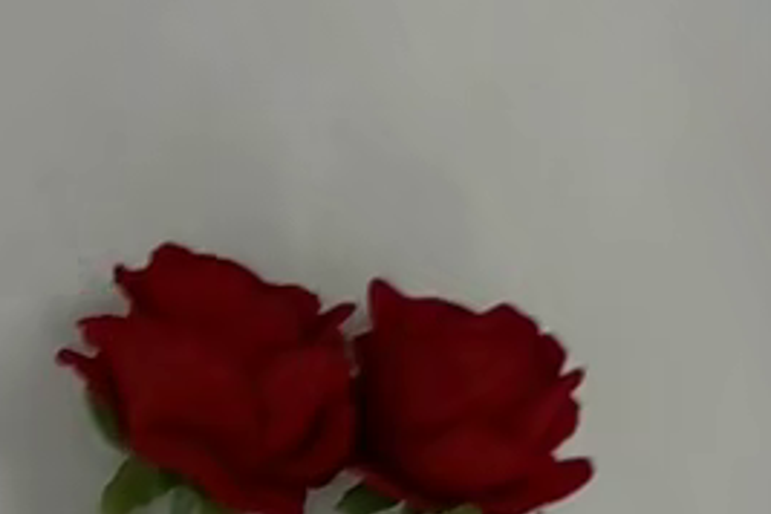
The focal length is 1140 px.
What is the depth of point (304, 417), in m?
0.315
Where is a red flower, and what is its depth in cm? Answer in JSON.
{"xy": [223, 382], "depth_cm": 29.8}
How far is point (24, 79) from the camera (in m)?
0.340
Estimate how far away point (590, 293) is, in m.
0.464
